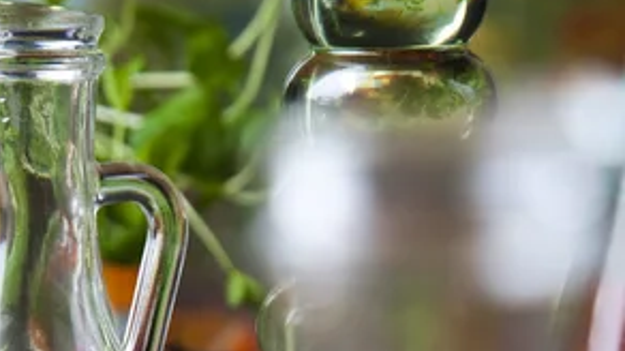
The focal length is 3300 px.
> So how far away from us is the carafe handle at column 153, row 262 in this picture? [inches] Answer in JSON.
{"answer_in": 36.1}
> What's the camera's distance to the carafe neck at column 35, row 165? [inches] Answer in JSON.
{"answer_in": 33.5}
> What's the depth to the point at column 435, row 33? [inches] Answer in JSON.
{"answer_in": 37.6}
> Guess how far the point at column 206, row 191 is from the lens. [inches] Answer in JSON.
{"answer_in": 46.8}
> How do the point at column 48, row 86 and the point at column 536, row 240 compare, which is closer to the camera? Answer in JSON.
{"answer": "point at column 536, row 240"}
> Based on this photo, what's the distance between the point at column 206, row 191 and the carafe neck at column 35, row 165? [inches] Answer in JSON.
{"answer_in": 13.5}
